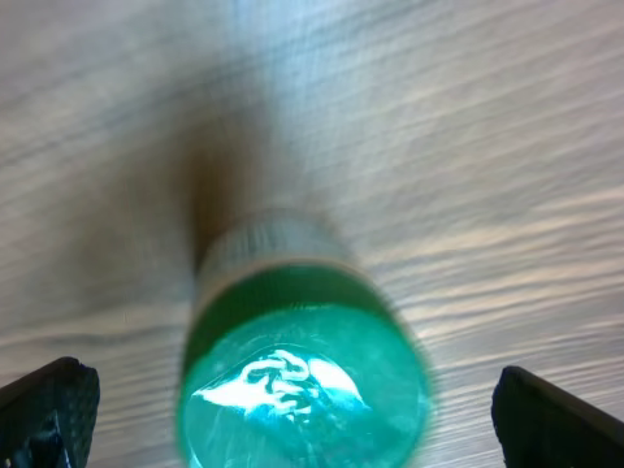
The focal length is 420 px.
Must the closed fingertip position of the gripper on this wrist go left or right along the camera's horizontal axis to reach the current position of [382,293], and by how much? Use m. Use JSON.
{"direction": "right", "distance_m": 0.037}

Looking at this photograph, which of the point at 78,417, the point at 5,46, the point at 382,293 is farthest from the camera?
the point at 382,293

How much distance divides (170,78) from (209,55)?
17 mm

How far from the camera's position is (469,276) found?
0.199 m

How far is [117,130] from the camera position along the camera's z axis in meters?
0.156

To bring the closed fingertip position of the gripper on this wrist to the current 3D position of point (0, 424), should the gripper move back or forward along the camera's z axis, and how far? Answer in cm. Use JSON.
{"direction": "back", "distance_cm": 2.9}

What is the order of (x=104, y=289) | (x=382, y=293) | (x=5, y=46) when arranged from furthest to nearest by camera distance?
(x=382, y=293) → (x=104, y=289) → (x=5, y=46)

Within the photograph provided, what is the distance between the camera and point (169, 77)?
0.154 meters

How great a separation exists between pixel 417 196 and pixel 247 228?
0.074 m

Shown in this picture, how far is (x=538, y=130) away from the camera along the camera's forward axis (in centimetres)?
18.4

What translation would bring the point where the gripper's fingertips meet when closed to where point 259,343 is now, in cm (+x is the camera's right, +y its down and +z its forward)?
(-0.7, -0.9, 0.1)

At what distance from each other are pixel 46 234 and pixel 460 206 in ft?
0.566

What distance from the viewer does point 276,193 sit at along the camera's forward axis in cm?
17.3

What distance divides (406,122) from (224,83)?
0.074 m

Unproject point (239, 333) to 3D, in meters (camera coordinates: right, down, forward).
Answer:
(-0.016, 0.022, 0.095)

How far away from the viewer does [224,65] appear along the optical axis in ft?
0.511

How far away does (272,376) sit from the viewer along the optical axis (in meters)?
0.098

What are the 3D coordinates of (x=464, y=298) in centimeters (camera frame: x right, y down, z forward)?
(7.1, 3.0, 20.1)

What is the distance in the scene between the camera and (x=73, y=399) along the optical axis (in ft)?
0.289

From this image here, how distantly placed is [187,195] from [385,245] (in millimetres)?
86

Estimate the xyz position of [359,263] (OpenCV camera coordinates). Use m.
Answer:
(0.021, 0.013, 0.187)

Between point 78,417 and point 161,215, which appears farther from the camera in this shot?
point 161,215

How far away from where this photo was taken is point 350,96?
167mm

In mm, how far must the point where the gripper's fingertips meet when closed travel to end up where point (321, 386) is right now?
10

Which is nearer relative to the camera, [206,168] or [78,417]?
[78,417]

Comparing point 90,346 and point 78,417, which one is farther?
point 90,346

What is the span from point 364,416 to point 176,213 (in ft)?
0.349
